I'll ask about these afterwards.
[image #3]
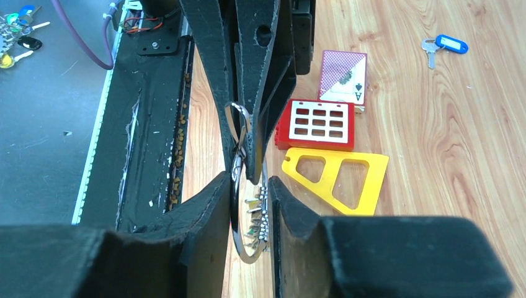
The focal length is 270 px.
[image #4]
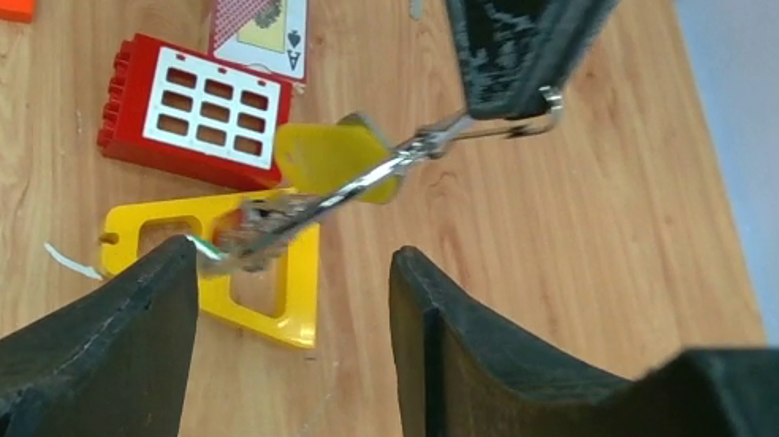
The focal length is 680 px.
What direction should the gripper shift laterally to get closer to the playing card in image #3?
right

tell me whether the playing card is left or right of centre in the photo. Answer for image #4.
left

